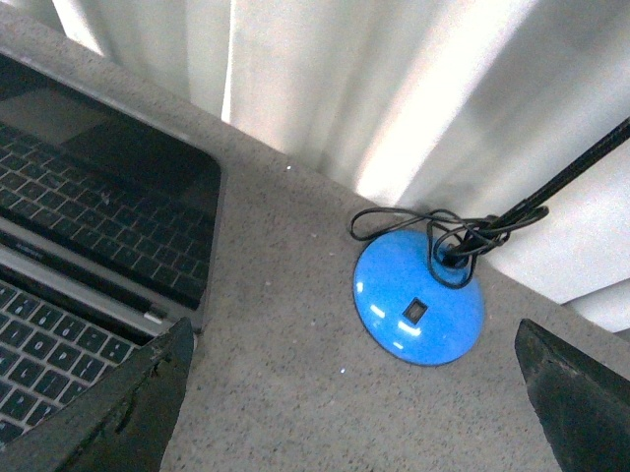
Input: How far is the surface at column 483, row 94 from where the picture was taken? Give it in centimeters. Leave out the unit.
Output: 28.5
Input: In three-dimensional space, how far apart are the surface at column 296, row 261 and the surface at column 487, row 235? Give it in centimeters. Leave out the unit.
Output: 17.3
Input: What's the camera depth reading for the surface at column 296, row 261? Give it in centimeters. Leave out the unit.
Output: 37.9
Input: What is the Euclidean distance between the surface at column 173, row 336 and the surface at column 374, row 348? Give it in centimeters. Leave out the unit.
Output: 29.6
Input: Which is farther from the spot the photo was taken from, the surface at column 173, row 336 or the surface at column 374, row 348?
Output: surface at column 374, row 348
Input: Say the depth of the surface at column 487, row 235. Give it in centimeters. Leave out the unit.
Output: 33.3
